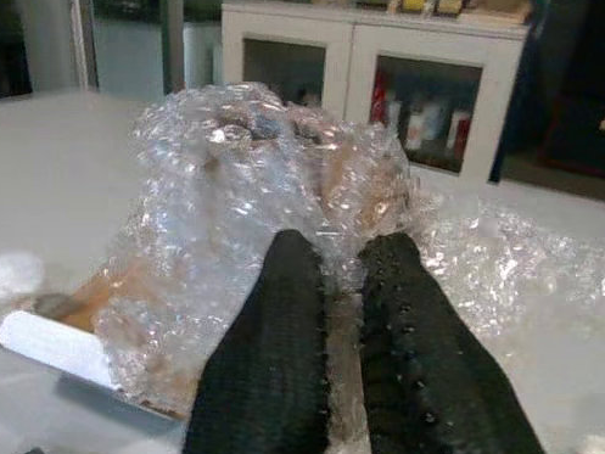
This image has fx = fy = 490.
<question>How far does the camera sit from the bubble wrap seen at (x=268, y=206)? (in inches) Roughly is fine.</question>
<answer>Approx. 4 in.</answer>
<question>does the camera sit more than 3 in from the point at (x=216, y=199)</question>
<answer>Yep.</answer>
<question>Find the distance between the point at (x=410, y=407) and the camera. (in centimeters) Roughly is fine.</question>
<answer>Approx. 6 cm.</answer>
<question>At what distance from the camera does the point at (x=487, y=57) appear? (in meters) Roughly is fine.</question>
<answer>Approx. 0.99 m.</answer>
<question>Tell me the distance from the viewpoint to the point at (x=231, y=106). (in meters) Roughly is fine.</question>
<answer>Approx. 0.13 m.</answer>
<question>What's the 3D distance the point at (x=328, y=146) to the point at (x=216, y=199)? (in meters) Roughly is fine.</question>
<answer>Approx. 0.03 m.</answer>
